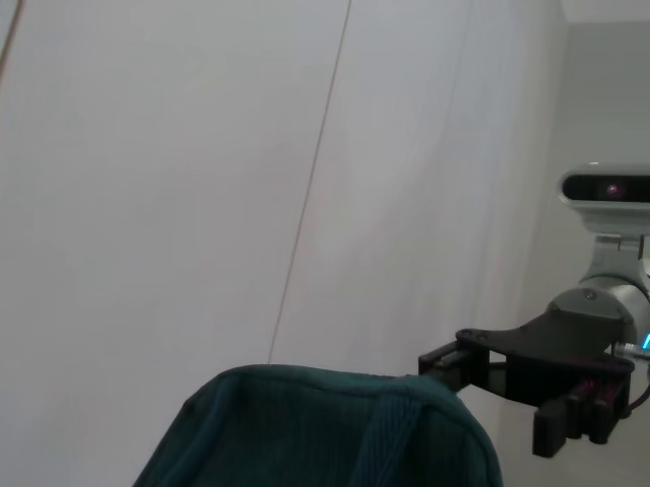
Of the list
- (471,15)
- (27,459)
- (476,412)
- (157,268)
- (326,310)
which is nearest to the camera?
(27,459)

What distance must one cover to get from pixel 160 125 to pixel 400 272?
498mm

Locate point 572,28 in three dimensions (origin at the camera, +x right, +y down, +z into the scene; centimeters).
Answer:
(66.9, -57.5, 164.9)

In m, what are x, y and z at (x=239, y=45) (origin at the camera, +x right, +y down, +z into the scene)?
(-0.073, -0.185, 0.571)

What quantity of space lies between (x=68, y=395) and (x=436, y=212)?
678mm

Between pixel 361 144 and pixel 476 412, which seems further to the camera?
pixel 476 412

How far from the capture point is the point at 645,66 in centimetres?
153.1

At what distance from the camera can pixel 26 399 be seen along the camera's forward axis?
1.415ft

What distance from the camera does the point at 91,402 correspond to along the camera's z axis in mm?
478

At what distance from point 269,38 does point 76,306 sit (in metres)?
0.318

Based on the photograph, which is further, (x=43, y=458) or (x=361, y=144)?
(x=361, y=144)

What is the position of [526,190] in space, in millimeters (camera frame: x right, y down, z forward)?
(481, -130, 1440)

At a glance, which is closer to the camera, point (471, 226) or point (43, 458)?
point (43, 458)

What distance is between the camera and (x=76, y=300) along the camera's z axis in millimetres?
455

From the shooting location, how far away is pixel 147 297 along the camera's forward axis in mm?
511

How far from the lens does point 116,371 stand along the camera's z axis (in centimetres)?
49.3

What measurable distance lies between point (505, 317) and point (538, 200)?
1.079ft

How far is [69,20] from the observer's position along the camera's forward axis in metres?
0.426

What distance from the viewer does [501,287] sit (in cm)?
135.4

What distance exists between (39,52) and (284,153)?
28.1 cm

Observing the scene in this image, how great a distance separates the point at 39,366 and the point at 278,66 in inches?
14.17

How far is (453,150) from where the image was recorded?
1033 mm

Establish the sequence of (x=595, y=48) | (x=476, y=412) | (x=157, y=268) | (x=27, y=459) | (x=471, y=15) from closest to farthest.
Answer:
(x=27, y=459), (x=157, y=268), (x=471, y=15), (x=476, y=412), (x=595, y=48)
